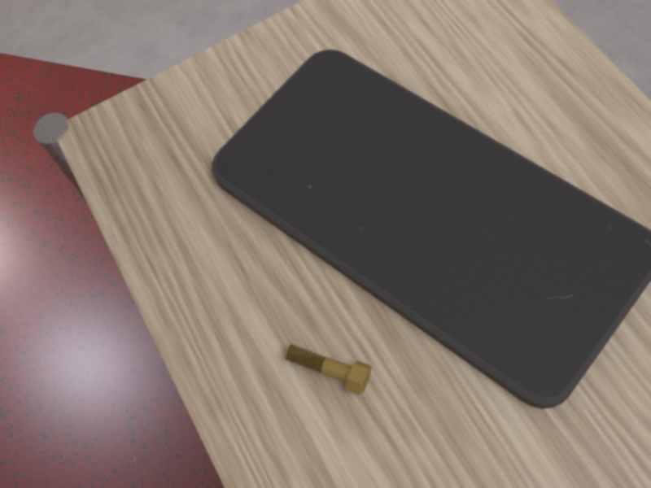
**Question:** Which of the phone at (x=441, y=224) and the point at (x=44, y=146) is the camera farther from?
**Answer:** point at (x=44, y=146)

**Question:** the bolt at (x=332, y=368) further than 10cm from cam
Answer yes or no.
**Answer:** yes

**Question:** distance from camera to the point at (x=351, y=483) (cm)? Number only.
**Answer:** 24.8

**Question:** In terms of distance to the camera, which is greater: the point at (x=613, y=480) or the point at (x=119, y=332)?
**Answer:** point at (x=119, y=332)

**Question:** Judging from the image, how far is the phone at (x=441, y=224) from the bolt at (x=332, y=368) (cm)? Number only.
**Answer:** 6.3

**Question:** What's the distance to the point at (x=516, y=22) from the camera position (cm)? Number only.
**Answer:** 31.9

